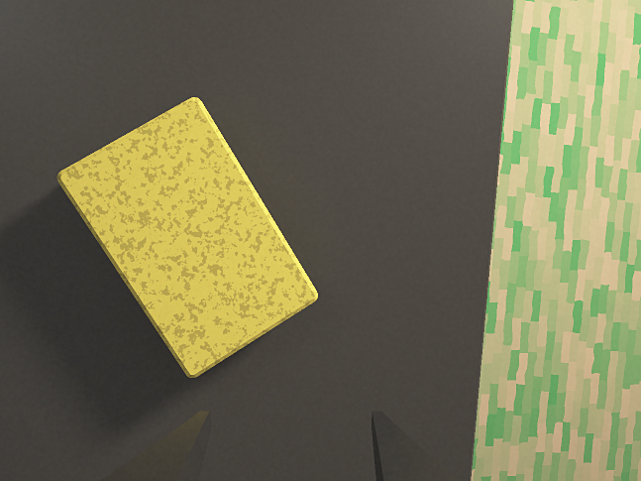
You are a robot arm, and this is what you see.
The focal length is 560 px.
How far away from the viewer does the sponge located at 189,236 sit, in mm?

255 millimetres

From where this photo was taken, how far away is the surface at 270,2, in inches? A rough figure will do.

11 inches

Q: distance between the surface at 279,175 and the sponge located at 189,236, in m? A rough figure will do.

0.06 metres

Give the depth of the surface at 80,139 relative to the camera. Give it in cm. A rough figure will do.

27 centimetres

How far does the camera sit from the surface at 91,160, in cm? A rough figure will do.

24 centimetres

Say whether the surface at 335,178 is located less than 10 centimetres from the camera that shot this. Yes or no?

no

